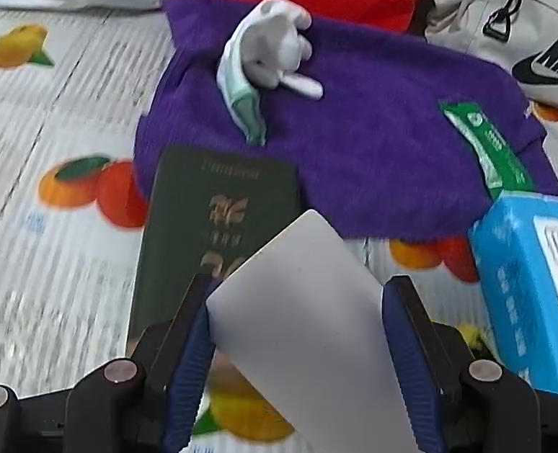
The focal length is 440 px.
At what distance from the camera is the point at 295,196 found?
0.237m

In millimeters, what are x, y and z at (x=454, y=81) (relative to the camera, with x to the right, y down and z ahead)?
(190, -154, 433)

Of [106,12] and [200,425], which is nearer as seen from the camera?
[200,425]

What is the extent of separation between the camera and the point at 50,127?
0.291 meters

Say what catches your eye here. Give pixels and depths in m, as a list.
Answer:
- dark green booklet (215, 214): 0.216 m
- green packet (486, 146): 0.377 m
- white glove (273, 42): 0.316 m
- grey Nike pouch (540, 34): 0.408 m
- purple towel (367, 135): 0.361 m
- white sponge block (309, 344): 0.103 m

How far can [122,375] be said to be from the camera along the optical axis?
0.251ft

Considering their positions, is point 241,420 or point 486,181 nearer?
point 241,420

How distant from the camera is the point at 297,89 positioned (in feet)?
1.181

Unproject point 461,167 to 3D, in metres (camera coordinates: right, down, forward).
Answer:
(0.160, -0.049, 0.363)

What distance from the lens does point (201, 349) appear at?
10.2 cm

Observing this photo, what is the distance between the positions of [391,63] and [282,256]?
1.249ft

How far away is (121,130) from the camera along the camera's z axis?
0.998 ft

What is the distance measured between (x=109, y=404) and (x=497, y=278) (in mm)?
288

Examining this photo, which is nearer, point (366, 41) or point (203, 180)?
point (203, 180)

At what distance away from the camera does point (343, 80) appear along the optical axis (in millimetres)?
394

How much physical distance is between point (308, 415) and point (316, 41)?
373 millimetres

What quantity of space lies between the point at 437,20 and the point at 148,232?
0.436 m

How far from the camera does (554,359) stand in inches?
8.86
